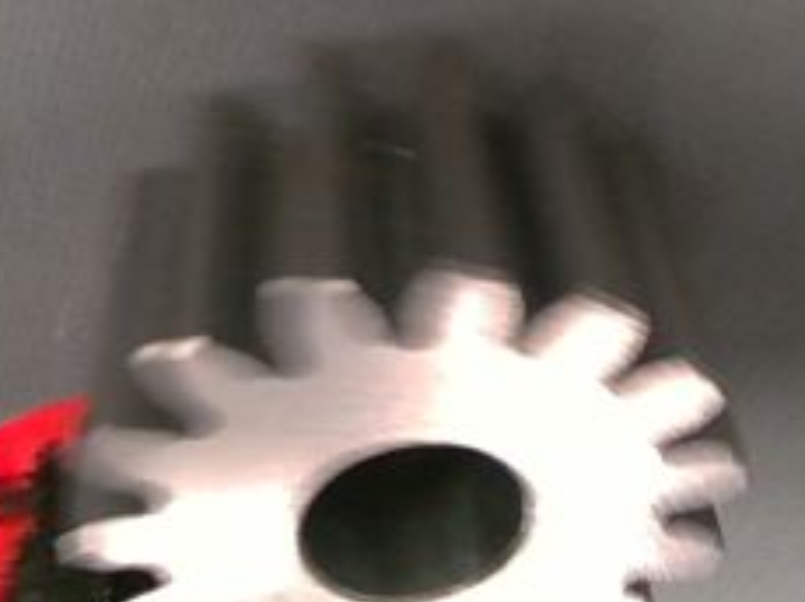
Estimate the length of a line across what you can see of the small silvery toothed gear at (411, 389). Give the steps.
Physical size ≈ 3.5 cm
Endpoints: (132, 329), (737, 460)
Size in pixels = √((737 − 132)² + (460 − 329)²) = 619 px
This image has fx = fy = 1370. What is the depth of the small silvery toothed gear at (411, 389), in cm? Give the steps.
Depth = focal length × physical size ÷ size in pixels = 1370 × 3.5 ÷ 619 = 7.7 cm
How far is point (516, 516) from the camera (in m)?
0.080
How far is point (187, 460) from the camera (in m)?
0.074
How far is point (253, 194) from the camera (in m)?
0.087
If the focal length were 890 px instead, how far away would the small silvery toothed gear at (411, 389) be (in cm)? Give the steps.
Depth = focal length × physical size ÷ size in pixels = 890 × 3.5 ÷ 619 = 5.0 cm
